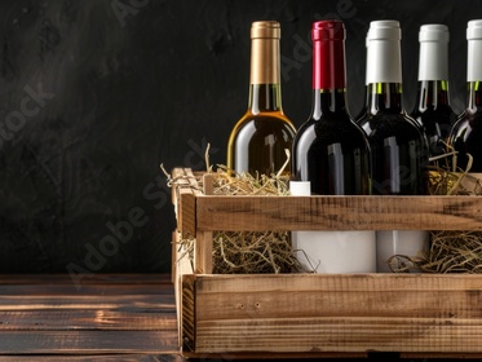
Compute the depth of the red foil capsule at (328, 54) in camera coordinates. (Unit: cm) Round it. 125 centimetres
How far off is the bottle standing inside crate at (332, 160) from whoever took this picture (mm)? 1260 millimetres
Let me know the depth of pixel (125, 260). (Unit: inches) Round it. 74 inches
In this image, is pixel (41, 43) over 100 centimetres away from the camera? Yes
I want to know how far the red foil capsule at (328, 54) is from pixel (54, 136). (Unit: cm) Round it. 68 centimetres
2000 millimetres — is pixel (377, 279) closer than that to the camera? Yes
